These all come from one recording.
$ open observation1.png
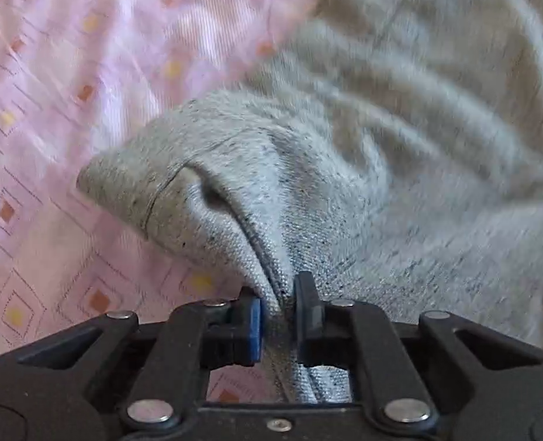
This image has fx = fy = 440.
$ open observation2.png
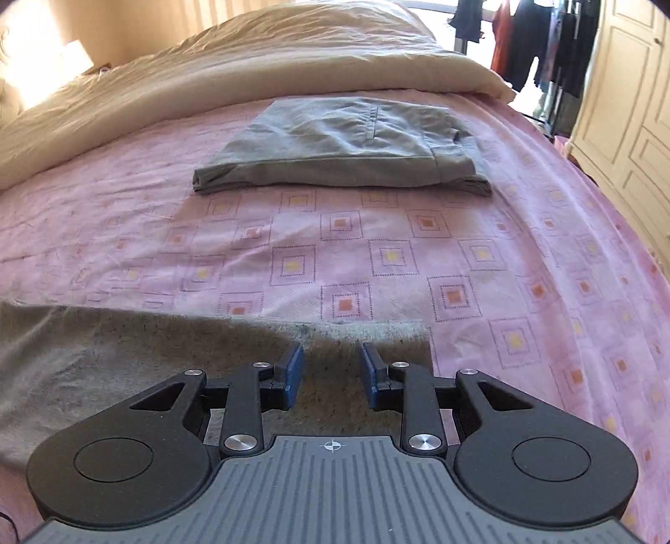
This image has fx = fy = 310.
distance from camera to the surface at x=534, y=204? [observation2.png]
0.301 m.
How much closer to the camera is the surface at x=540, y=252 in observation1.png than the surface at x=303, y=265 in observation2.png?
0.070 m.
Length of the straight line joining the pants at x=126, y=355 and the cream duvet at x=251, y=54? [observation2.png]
0.781 m.
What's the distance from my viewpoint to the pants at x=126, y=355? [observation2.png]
0.199 m.
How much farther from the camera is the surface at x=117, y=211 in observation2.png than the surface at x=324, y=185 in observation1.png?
0.153 m.
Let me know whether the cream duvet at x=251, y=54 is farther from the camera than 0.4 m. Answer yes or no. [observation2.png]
Yes.
